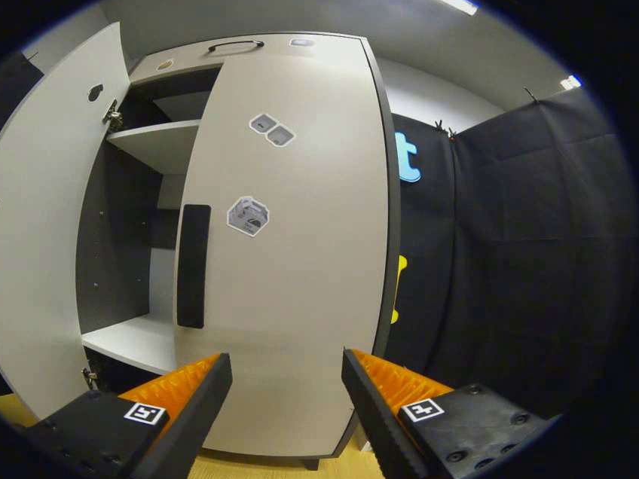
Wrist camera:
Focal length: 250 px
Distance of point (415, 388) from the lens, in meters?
It's 0.085 m away.
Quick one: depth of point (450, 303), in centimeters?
That's 94.4 cm.
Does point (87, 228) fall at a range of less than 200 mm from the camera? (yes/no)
no
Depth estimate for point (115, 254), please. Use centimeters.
Around 35.8 cm.
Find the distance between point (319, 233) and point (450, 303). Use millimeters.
Approximately 973 mm.
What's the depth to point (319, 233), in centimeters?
25.9 cm or so.
